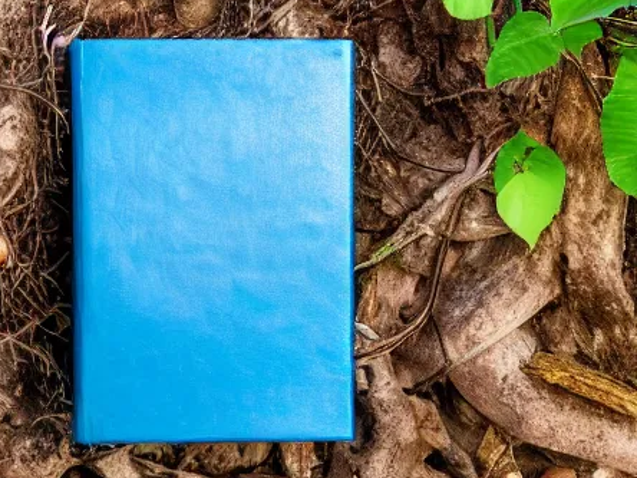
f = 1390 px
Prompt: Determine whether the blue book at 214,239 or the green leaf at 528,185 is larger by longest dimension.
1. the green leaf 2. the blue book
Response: 2.

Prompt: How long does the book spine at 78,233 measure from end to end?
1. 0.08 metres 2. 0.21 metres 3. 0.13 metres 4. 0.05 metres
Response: 2.

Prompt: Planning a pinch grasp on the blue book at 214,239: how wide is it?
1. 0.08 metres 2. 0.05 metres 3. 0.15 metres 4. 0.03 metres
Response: 3.

